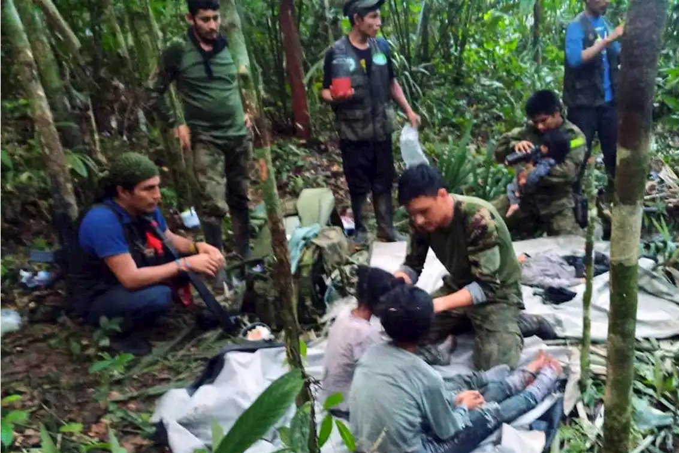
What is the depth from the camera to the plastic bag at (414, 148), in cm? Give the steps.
Edge pixels: (406, 123), (420, 164)
Actual size across the view ≈ 37.3 cm
Size in the image = √((420 − 406)² + (164 − 123)²) = 43 px
Focal length ≈ 610 px
Distance = focal length × actual size / size in the image = 610 × 37.3 / 43 = 529.1 cm
